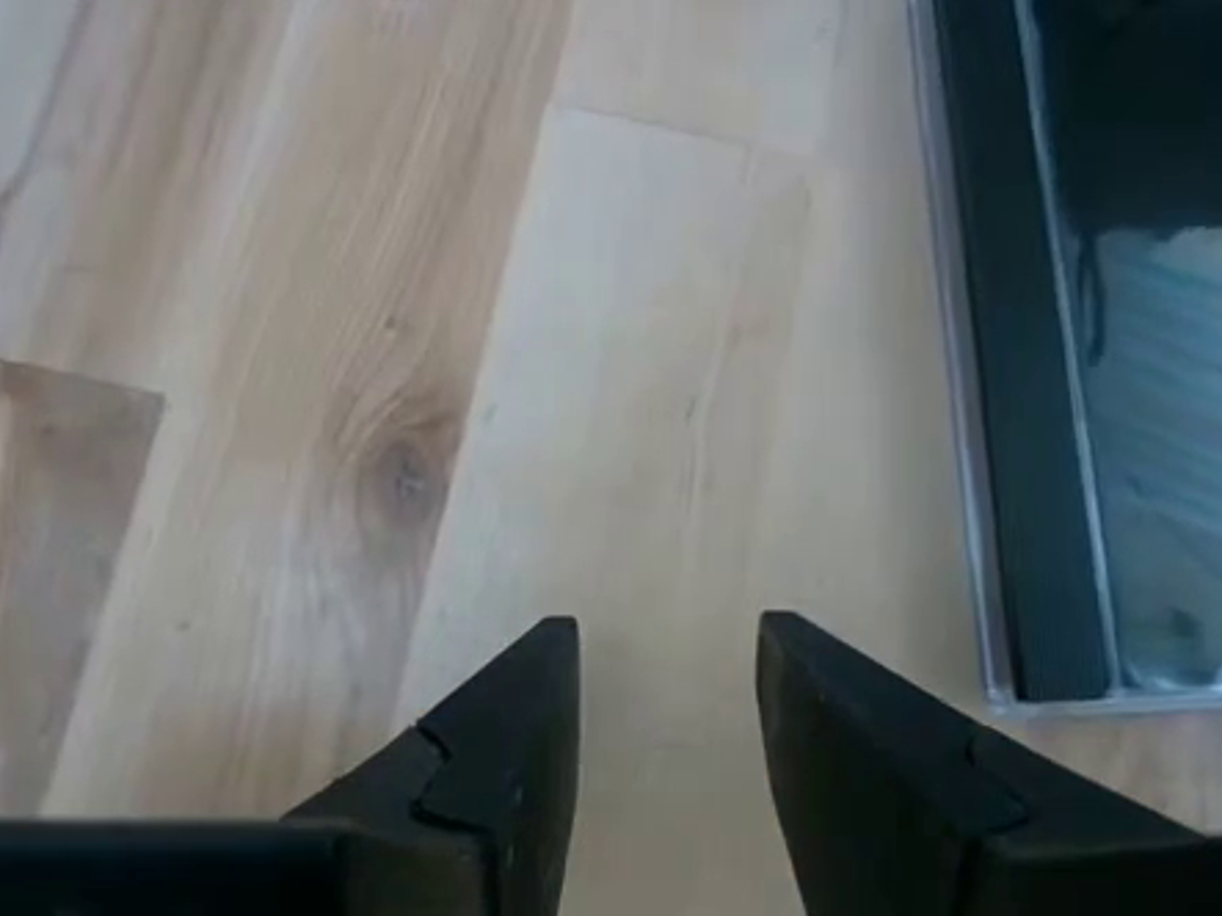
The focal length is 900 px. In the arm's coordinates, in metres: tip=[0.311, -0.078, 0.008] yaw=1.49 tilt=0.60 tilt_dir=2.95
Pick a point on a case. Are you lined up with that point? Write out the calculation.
Case: at (1204, 147)
Going straight down, the gripper lands at: (657, 668)
Gap right in the image: about 0.088 m
Gap up in the image: about 0.080 m
Image right, in the arm's axes = (cos(yaw), sin(yaw)) = (cos(1.49), sin(1.49)) = (0.081, 0.997)
Image up, in the arm's axes = (-sin(yaw), cos(yaw)) = (-0.997, 0.081)
Move = gap right * image right + gap up * image up = 0.088 * (0.081, 0.997) + 0.080 * (-0.997, 0.081) = (-0.073, 0.094) m
New position = tip + move = (0.311, -0.078) + (-0.073, 0.094) = (0.238, 0.016) m
Length of the move = sqrt((-0.073)^2 + 0.094^2) = 0.119 m
Lined up (within 0.02 m)? 0.119 >= 0.02, so no
